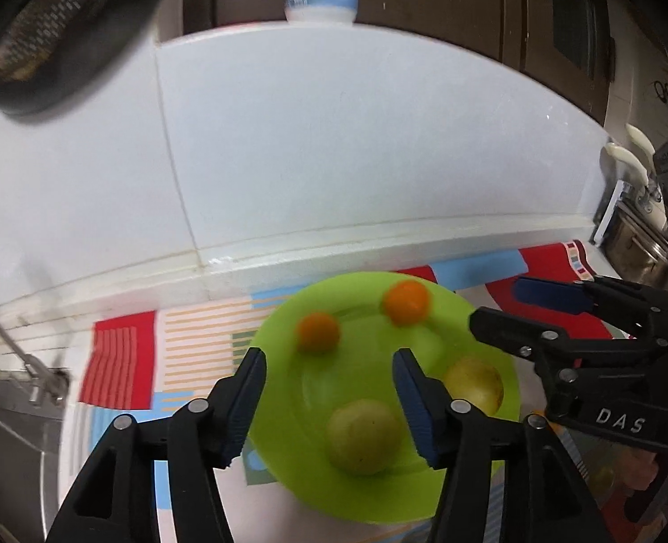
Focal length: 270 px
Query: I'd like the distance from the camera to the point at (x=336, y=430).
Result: approximately 13.6 centimeters
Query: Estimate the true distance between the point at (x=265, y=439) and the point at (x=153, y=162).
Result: approximately 22.2 centimeters
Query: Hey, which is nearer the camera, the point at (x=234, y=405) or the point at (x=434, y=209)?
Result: the point at (x=234, y=405)
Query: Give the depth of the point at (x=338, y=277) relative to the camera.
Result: approximately 26.6 centimeters
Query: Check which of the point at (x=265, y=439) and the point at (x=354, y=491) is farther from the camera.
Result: the point at (x=265, y=439)
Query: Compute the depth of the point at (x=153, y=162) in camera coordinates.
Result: approximately 17.1 centimeters
